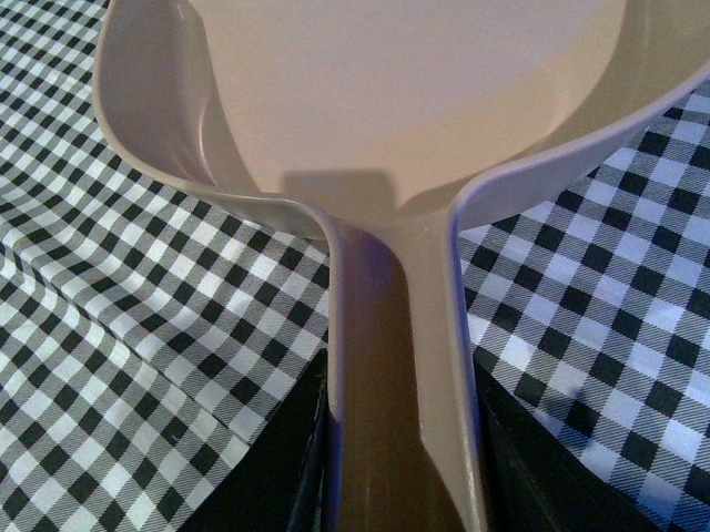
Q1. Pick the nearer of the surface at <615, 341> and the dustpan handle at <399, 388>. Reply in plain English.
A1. Of the surface at <615, 341> and the dustpan handle at <399, 388>, the shallower in depth is the dustpan handle at <399, 388>.

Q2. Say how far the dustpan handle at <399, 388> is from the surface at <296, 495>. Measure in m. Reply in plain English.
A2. The Euclidean distance from the dustpan handle at <399, 388> to the surface at <296, 495> measures 0.038 m.

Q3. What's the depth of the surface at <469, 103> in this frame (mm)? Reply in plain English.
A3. The distance from the camera to the surface at <469, 103> is 171 mm.

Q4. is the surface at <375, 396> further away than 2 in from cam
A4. Yes

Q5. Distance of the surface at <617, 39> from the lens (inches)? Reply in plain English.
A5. Looking through the camera, the surface at <617, 39> is about 6.4 in away.

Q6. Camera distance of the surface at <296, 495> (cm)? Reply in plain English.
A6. In this image, the depth of the surface at <296, 495> is roughly 6.2 cm.

